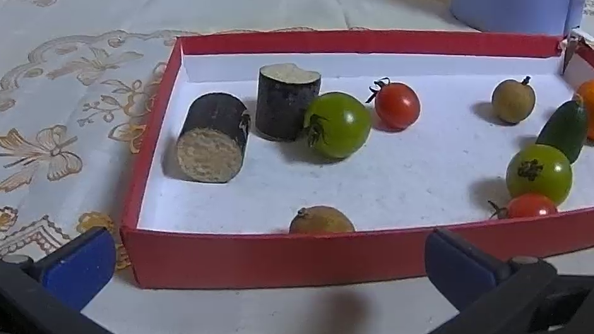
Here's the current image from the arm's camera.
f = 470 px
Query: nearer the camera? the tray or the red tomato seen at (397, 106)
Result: tray
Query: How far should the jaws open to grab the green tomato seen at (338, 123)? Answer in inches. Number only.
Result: 1.4
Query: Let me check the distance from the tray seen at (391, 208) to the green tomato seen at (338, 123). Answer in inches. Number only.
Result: 2.0
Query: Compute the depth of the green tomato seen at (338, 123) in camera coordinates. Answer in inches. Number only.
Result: 9.4
